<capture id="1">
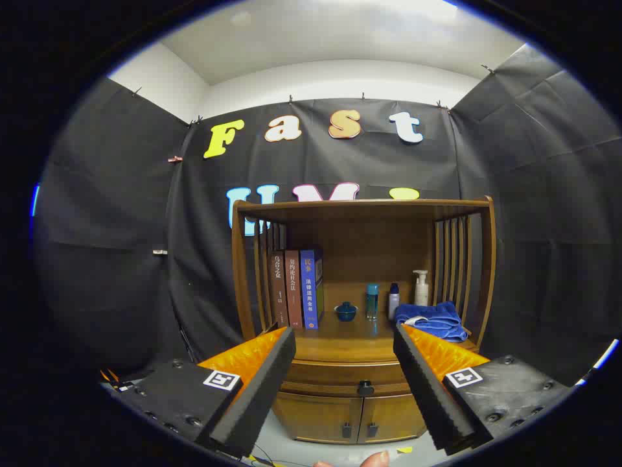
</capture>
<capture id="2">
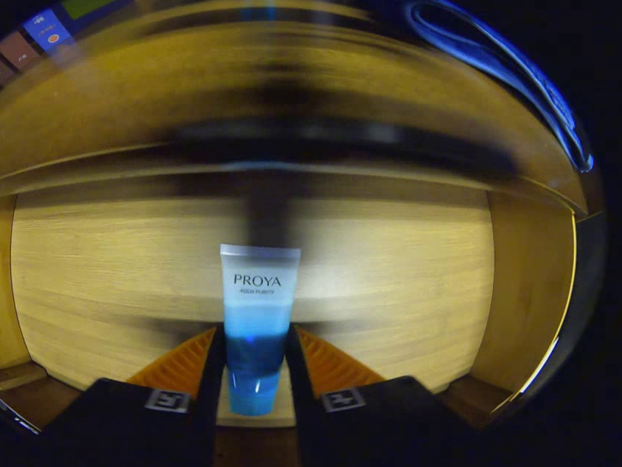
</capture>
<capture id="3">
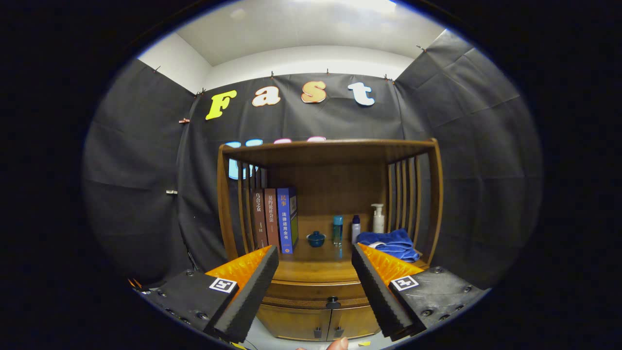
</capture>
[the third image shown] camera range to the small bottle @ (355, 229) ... 55.6 cm
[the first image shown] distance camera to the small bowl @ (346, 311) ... 60.2 cm
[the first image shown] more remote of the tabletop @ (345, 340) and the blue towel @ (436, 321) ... the tabletop
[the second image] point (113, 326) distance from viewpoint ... 10.3 cm
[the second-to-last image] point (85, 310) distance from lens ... 9.9 cm
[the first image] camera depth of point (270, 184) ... 115.7 cm
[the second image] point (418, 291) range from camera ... 14.1 cm
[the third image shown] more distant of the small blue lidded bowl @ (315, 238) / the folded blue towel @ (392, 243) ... the small blue lidded bowl
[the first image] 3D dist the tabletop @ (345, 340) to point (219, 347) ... 105.7 cm
